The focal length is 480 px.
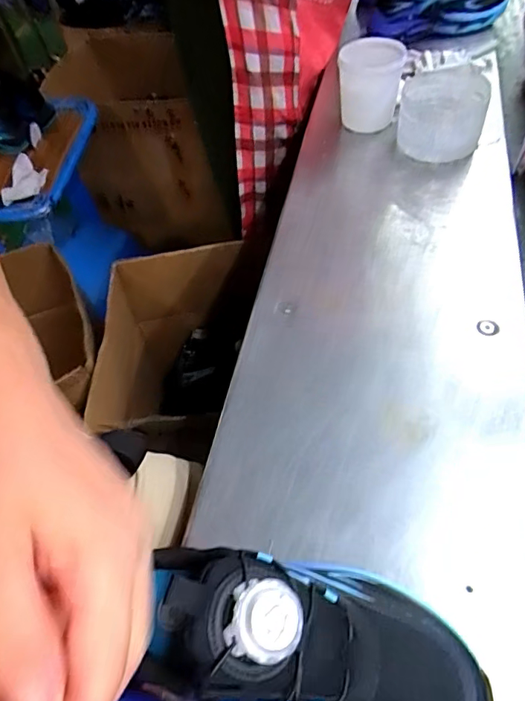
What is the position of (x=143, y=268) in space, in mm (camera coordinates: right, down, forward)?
(-203, -141, 819)

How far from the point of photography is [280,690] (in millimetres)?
214

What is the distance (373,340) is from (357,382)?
0.147 feet

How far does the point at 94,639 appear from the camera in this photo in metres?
0.16

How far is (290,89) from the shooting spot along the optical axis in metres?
0.68

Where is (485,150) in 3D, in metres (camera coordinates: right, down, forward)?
(0.259, -0.231, 0.554)

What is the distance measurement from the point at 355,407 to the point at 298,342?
0.08 metres

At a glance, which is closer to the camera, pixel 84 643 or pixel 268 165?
pixel 84 643

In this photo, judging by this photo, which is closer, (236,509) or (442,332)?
(236,509)

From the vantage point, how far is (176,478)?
41.8cm

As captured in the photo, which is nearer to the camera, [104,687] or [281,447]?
[104,687]

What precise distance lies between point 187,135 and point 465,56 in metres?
0.61

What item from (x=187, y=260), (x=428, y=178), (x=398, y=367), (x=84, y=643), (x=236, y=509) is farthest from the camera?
(x=187, y=260)

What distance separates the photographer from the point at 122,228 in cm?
128.0

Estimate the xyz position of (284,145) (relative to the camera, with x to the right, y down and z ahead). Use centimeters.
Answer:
(3.4, -31.3, 73.2)

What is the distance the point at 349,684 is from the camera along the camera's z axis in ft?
0.74

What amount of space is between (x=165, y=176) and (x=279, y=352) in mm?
907

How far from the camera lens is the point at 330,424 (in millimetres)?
376

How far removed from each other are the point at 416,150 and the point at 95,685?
0.56m

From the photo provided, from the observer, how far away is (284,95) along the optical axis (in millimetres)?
682

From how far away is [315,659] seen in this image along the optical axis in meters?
0.22

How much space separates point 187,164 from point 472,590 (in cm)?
106.2

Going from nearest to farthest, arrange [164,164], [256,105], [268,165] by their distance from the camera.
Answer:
1. [256,105]
2. [268,165]
3. [164,164]
